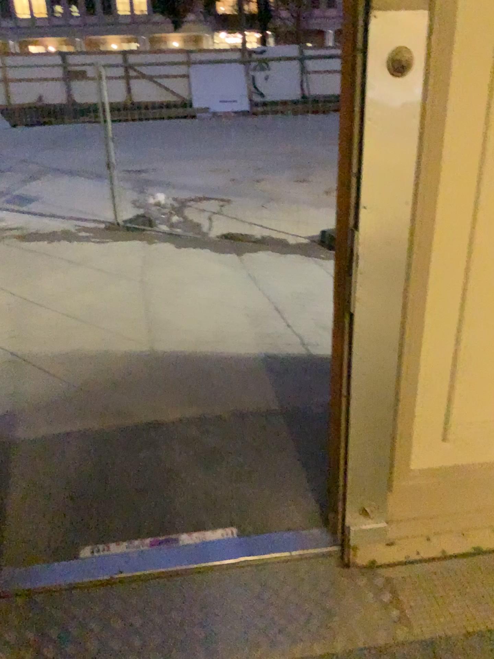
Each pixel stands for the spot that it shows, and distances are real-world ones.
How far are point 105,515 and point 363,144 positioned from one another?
1.56m

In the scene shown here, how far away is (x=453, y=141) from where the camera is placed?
4.30 feet

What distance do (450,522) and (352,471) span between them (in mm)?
423

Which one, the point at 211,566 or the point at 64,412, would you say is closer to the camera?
the point at 211,566

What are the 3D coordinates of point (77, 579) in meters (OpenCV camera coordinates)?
(-0.54, 0.82, 1.75)

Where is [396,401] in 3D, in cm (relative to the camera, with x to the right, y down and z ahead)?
(44, 23, 158)

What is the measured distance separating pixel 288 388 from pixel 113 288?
2354 millimetres

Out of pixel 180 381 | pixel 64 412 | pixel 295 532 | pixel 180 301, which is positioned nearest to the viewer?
pixel 295 532

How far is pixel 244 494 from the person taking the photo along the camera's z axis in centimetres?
209

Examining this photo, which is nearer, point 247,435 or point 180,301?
point 247,435

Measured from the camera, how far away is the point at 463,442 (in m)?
1.69

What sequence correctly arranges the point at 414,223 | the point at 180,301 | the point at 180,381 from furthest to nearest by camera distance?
the point at 180,301 → the point at 180,381 → the point at 414,223

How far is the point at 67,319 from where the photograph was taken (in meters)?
4.02

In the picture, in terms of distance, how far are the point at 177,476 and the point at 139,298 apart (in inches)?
93.0

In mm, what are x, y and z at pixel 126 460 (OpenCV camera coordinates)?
(-508, 587, 2312)

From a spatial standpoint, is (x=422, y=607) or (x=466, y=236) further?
(x=422, y=607)

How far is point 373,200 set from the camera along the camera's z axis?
1325 mm

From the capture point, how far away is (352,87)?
1.25 meters

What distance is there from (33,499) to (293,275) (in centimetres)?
301

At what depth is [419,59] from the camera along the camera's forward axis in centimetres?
122

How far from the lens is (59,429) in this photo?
2562 millimetres

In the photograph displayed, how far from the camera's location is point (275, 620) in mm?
1637

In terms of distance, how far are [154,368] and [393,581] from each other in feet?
5.91
